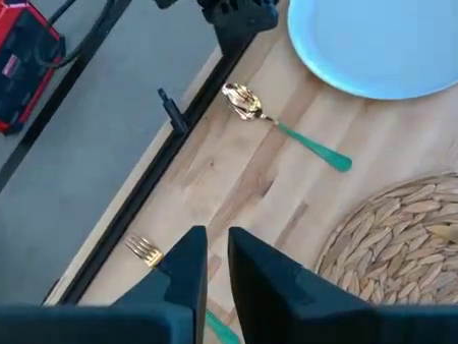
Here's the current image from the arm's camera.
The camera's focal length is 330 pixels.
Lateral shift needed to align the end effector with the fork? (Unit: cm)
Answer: left by 8.7
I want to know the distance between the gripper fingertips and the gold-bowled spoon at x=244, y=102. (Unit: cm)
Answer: 40.2
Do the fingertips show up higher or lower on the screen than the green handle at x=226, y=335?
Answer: higher
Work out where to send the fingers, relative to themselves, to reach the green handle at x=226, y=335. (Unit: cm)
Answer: right by 3.3 / down by 26.8 / forward by 23.4
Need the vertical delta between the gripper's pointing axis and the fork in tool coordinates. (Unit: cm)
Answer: down by 18.3
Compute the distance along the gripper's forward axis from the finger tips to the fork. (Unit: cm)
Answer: 31.6
